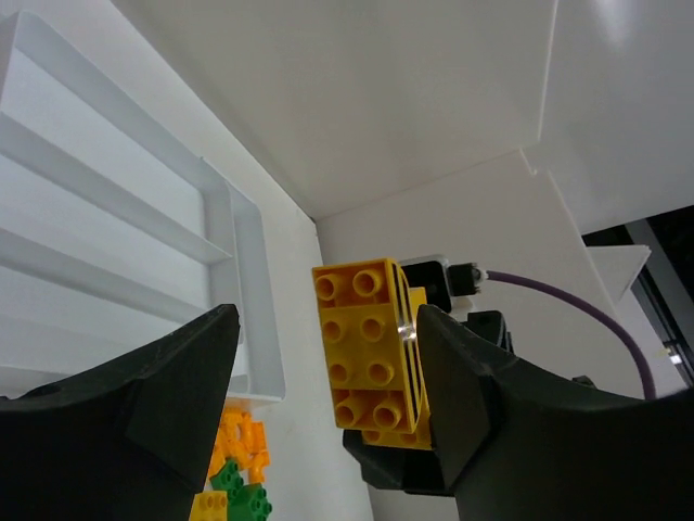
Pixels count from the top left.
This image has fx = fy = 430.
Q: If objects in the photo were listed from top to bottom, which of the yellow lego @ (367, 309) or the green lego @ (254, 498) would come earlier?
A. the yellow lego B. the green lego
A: A
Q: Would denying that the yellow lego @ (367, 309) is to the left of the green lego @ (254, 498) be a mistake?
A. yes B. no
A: B
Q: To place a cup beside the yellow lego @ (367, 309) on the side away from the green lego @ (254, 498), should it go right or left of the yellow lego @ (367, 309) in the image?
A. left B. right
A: B
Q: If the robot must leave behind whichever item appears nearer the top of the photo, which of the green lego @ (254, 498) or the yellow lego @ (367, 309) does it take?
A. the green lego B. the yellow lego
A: A
